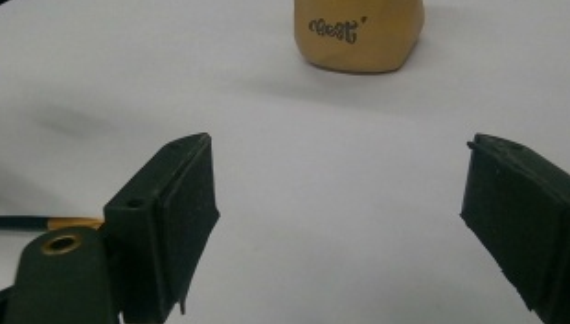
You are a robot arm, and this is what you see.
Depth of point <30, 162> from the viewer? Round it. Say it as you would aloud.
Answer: Twenty-seven centimetres
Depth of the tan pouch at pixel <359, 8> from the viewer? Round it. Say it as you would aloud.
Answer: Twenty-two centimetres
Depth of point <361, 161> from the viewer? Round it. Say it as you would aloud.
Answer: Twenty centimetres
